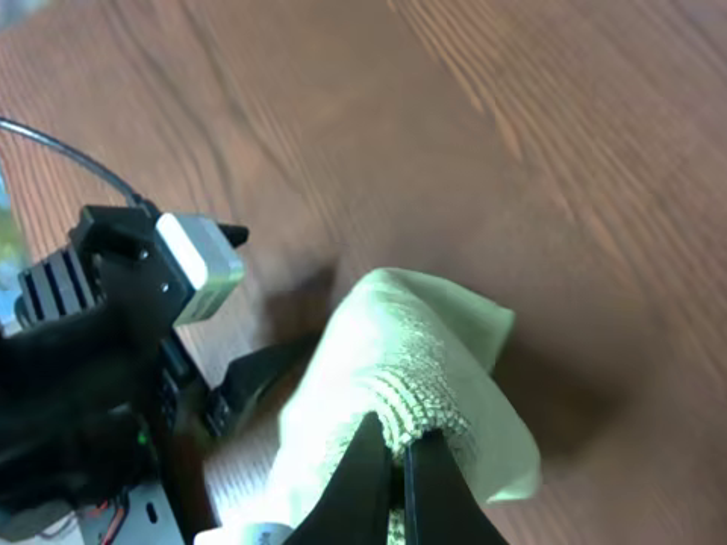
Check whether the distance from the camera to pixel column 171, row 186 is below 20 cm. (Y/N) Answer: N
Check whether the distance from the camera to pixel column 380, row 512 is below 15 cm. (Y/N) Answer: Y
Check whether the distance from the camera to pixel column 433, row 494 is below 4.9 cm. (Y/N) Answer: N
